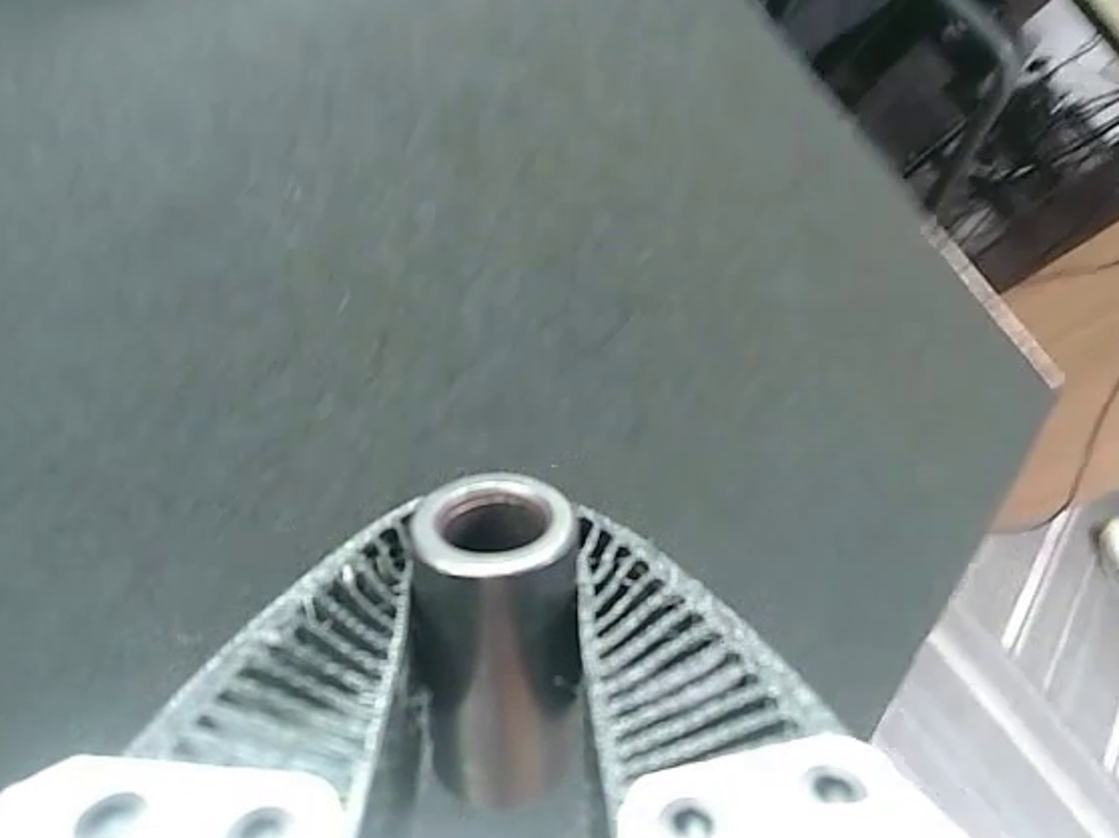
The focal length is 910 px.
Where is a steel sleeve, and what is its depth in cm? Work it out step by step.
Position in the image: (492, 652)
Edges: (489, 473), (503, 808)
Size in the image = sqrt((503 - 489)^2 + (808 - 473)^2) = 335 px
Actual size ≈ 4.3 cm
Depth = focal length * actual size / size in the image = 910 * 4.3 / 335 = 11.7 cm
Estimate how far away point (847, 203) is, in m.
0.372
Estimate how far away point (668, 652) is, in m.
0.097
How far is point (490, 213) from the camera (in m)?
0.281
